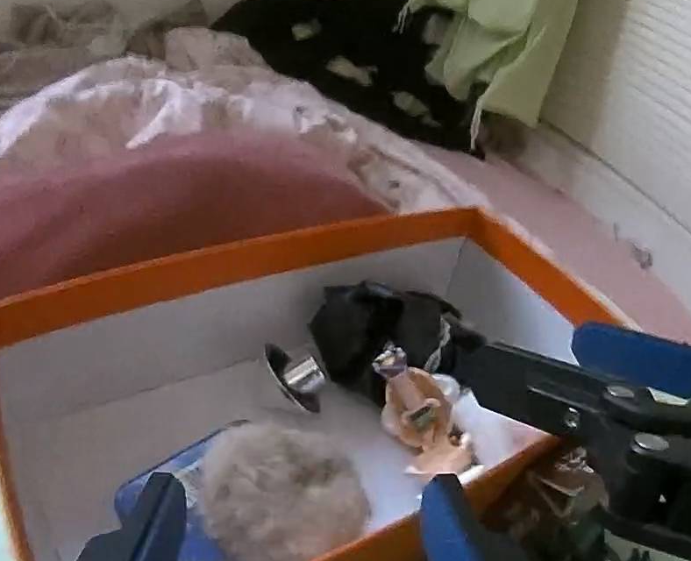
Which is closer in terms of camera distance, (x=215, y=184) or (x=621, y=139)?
(x=215, y=184)

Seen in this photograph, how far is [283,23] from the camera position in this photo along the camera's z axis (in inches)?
45.92

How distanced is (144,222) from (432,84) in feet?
3.366

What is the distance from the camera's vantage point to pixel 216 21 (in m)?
1.141

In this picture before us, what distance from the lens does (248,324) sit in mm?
230

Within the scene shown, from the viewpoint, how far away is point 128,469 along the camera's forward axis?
186mm

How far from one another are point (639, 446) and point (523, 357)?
0.047 metres

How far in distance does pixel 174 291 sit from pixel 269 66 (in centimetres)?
99.8

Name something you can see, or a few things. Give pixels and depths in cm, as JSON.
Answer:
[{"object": "blue book", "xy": [207, 552], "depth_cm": 13.4}, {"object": "doll", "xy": [422, 416], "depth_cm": 21.8}, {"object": "fluffy ball", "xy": [281, 486], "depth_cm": 14.2}]

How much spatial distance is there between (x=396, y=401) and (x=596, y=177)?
37.24 inches

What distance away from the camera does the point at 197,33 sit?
99.6 cm

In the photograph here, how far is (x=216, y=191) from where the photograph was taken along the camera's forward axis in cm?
29.0

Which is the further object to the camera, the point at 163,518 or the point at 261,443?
the point at 261,443

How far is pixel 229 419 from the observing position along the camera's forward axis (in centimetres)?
21.6

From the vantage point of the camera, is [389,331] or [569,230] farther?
[569,230]

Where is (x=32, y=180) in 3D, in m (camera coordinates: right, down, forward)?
(-0.190, -0.068, 0.291)

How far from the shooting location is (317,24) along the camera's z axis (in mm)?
1207

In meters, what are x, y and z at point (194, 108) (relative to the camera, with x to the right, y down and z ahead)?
(-0.153, -0.183, 0.528)
